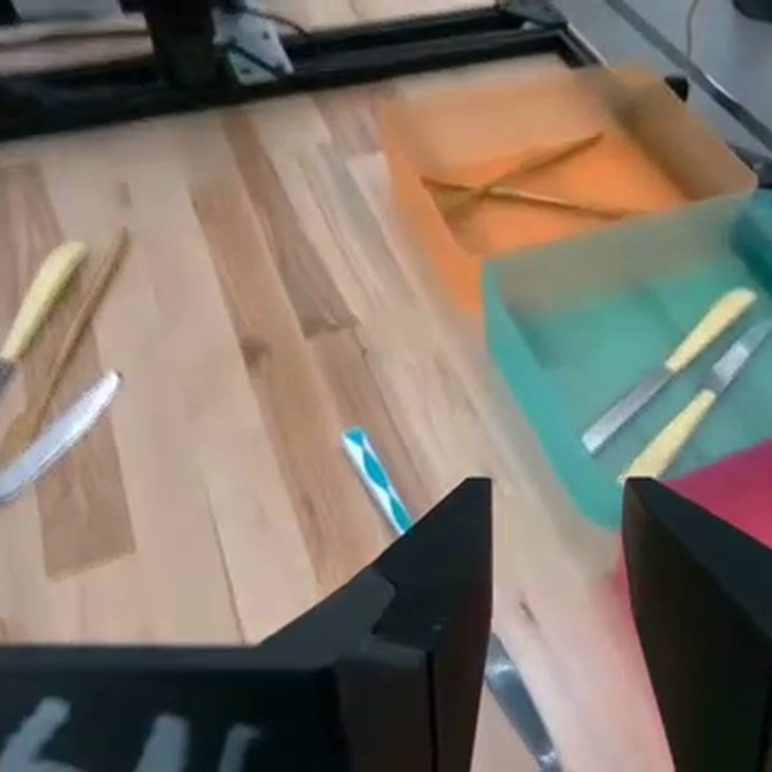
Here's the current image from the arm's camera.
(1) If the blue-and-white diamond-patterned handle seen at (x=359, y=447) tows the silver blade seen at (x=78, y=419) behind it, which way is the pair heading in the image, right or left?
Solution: right
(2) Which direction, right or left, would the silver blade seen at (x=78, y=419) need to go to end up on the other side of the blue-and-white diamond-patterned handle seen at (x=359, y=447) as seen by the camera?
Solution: right
